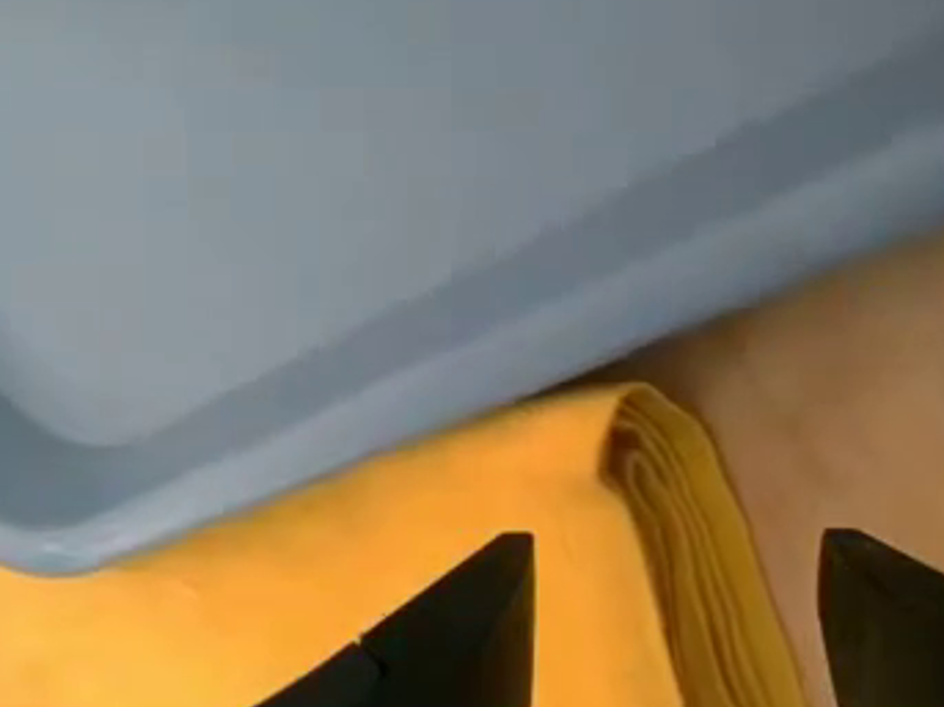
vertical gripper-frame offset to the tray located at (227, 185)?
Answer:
Up by 3.8 centimetres.
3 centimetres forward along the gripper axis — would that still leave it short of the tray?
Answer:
Yes.
